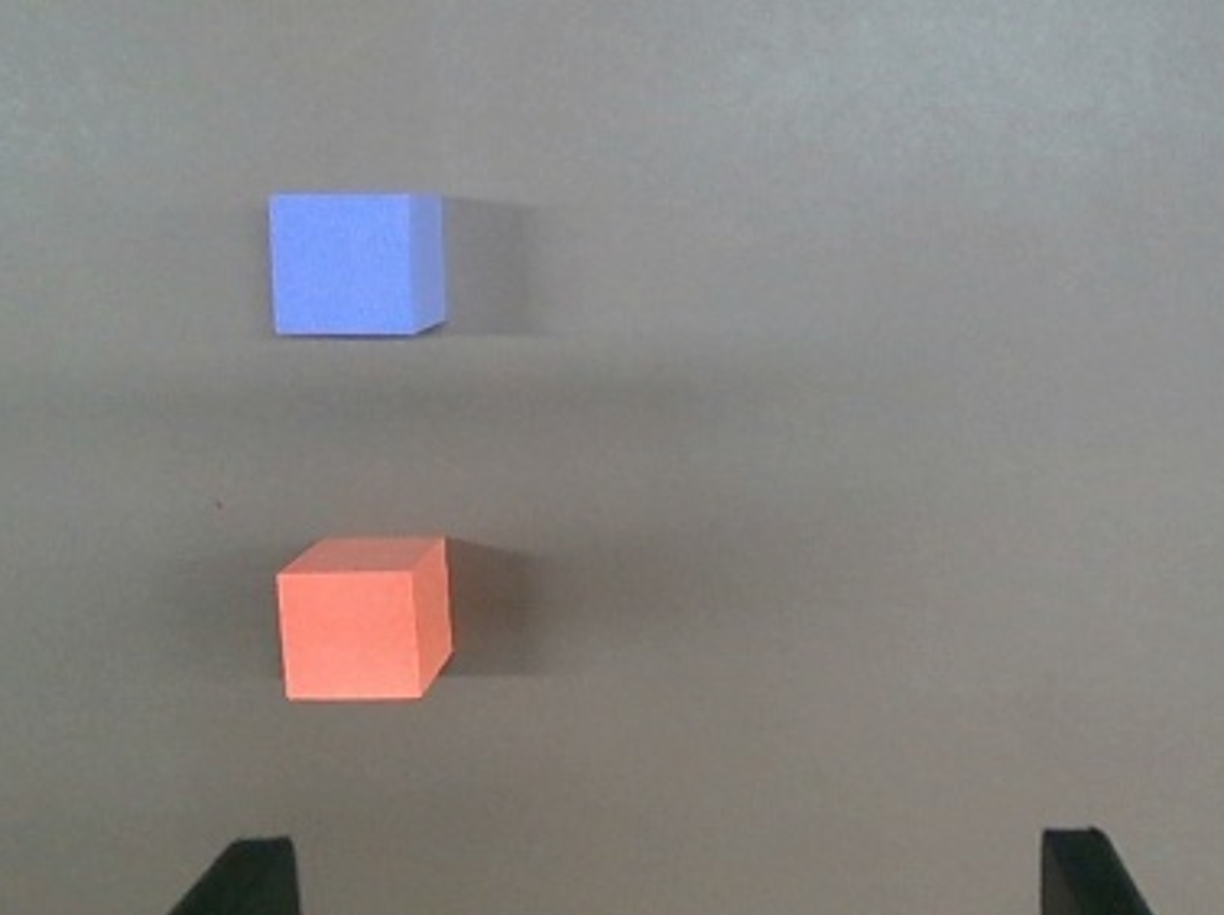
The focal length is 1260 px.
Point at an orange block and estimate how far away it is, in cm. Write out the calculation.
Pixel: (362, 614)
Edges: (277, 619), (452, 619)
Span in pixels = 452 - 277 = 175 px
Actual span ~ 8.0 cm
Distance = focal length * actual span / span in pixels = 1260 * 8.0 / 175 = 57.6 cm
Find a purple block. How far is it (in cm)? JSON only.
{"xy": [355, 261], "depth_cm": 53.4}
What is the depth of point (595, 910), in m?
0.655
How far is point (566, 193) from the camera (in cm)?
59.1
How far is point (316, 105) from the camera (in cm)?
58.6
